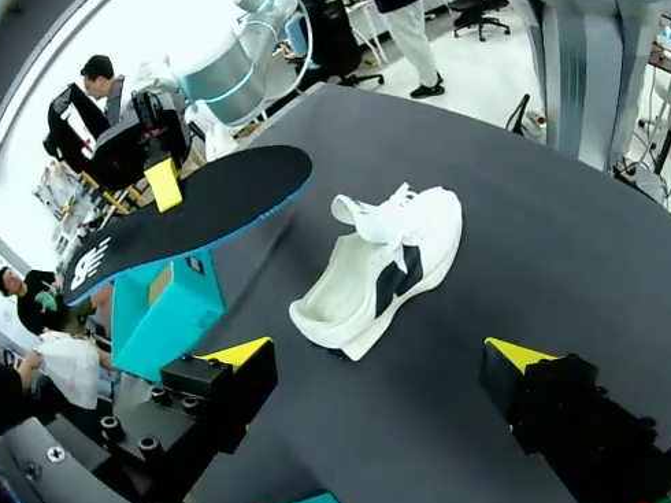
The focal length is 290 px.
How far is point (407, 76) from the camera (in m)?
2.413
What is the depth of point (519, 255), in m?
0.378
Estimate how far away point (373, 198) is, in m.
0.545
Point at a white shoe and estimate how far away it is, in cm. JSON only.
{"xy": [401, 251], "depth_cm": 36.3}
